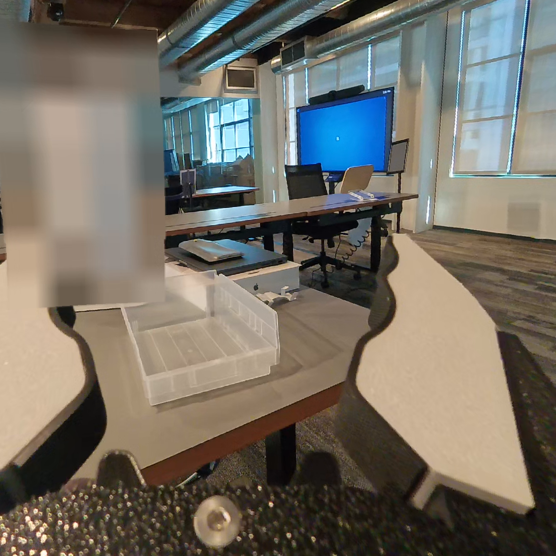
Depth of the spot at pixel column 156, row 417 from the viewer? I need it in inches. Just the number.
19.9
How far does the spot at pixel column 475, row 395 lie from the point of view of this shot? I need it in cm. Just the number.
7.7
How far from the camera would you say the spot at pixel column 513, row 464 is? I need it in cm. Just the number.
6.7
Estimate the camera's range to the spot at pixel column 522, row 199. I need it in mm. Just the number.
5002
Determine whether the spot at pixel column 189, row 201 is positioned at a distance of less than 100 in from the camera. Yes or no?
No.
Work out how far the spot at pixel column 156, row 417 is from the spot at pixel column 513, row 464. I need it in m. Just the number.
0.507
